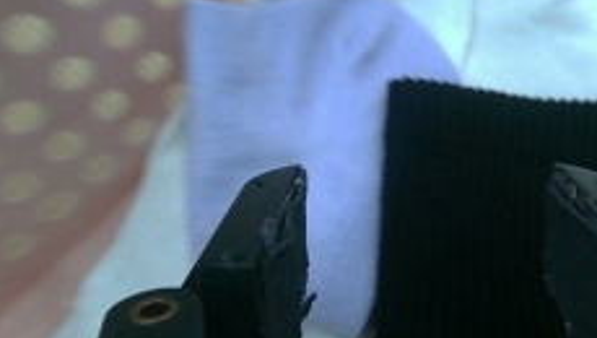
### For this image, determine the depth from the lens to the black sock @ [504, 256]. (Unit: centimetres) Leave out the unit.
14.0

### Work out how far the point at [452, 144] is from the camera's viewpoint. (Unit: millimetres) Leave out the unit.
152

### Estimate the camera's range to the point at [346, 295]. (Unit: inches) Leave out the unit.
5.8

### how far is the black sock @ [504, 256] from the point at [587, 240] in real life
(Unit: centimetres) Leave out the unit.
6.4

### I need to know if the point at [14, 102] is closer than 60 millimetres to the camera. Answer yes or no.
no

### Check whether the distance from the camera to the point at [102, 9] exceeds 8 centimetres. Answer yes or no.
yes

